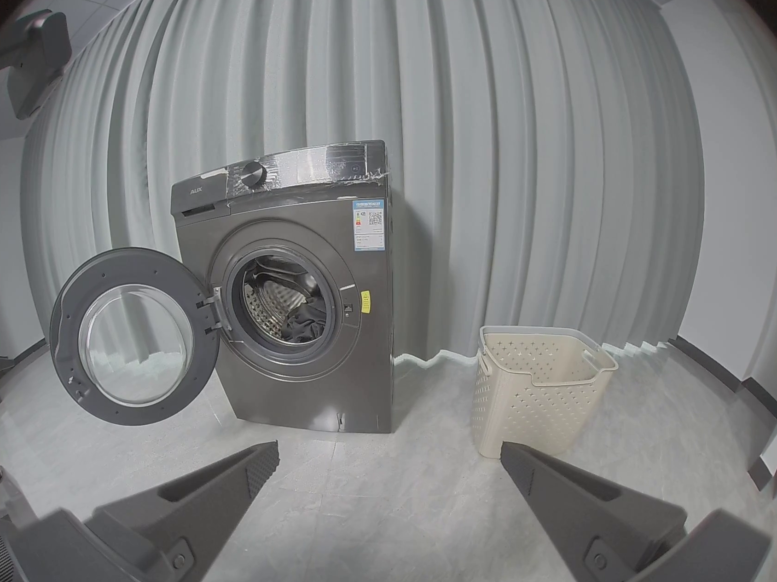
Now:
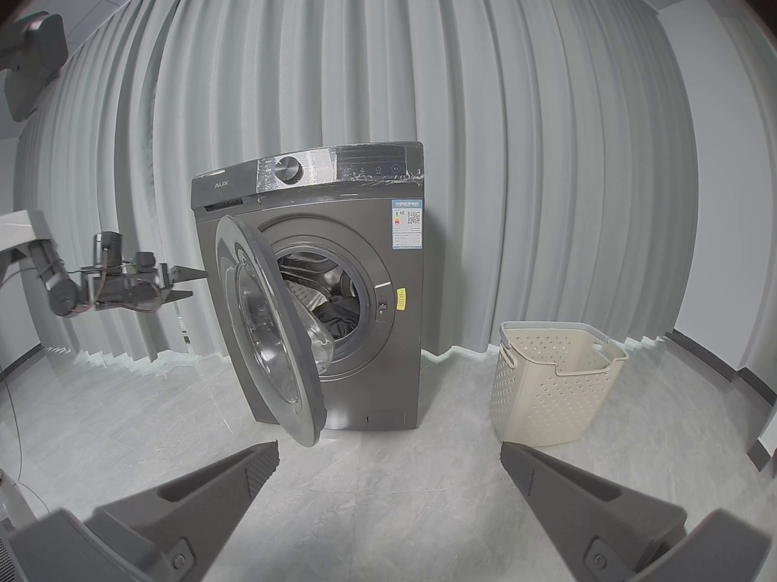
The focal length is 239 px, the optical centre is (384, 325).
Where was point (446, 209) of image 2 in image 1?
[432, 211]
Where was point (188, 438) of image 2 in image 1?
[174, 432]
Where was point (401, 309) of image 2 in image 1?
[365, 311]
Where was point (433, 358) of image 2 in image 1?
[421, 363]
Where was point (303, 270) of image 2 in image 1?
[284, 272]
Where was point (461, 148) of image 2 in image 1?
[447, 146]
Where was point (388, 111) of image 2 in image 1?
[371, 110]
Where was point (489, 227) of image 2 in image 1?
[477, 227]
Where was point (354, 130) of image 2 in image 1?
[338, 130]
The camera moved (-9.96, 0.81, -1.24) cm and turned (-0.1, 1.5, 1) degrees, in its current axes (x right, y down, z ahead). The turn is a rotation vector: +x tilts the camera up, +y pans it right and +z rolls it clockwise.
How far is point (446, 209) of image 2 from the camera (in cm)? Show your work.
Match in image 1: (432, 211)
Lens distortion: too large to triangulate
Estimated depth ≈ 91.6 cm
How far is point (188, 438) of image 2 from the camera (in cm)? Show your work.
Match in image 1: (174, 432)
Lens distortion: too large to triangulate
Estimated depth ≈ 69.8 cm
